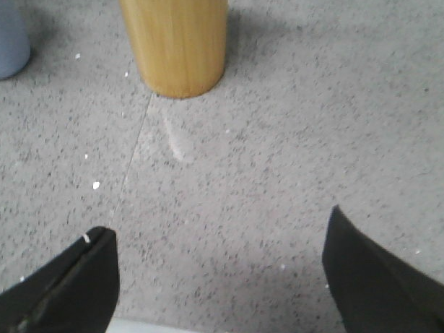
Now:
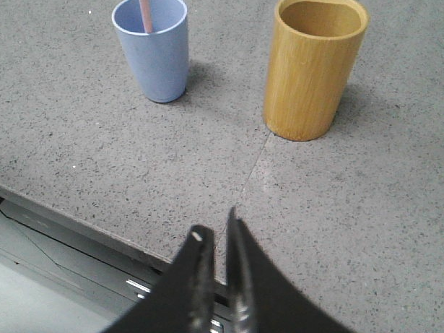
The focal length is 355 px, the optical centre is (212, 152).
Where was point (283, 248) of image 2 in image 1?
[183, 246]
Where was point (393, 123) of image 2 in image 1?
[296, 51]
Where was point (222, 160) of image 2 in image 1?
[94, 145]
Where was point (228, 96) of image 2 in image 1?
[91, 53]
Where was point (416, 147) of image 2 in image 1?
[325, 77]
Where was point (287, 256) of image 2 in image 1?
[189, 254]
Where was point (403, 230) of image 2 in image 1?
[318, 186]
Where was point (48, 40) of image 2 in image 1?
out of view
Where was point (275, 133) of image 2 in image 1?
[158, 94]
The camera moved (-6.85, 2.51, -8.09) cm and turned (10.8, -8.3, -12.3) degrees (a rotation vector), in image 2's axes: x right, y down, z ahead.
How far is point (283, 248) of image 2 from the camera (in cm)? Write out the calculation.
Match in image 1: (183, 246)
Lens distortion: small
With the camera's turn undone = (183, 246) rotated by (-10.8, 8.3, 12.3) degrees = (206, 318)
Disparity in x = 206 - 283 = -77 px
Pixels from centre = 206 - 212 = -6 px
Depth = (focal length * move right - pixels from centre * move ahead) / disparity = (355 * (-6.85) - (-6) * (-8.09)) / (-77) = (-2431.75 - 48.54) / (-77) = -2480.29 / (-77) = 32.2 cm
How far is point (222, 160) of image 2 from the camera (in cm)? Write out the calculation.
Match in image 1: (94, 145)
Lens distortion: small
With the camera's turn undone = (94, 145) rotated by (-10.8, 8.3, 12.3) degrees = (145, 192)
Disparity in x = 145 - 222 = -77 px
Pixels from centre = 145 - 212 = -67 px
Depth = (focal length * move right - pixels from centre * move ahead) / disparity = (355 * (-6.85) - (-67) * (-8.09)) / (-77) = (-2431.75 - 542.03) / (-77) = -2973.78 / (-77) = 38.6 cm
